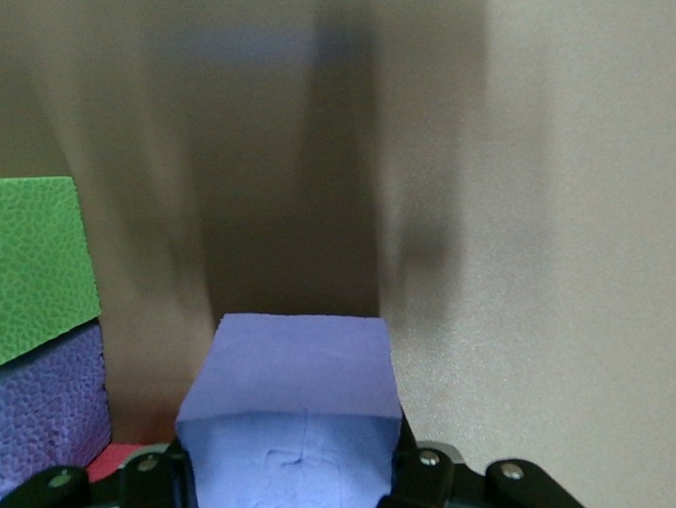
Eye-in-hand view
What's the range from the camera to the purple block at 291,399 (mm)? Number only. 120
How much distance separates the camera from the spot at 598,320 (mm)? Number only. 175
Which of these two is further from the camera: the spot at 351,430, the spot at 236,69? spot at 236,69
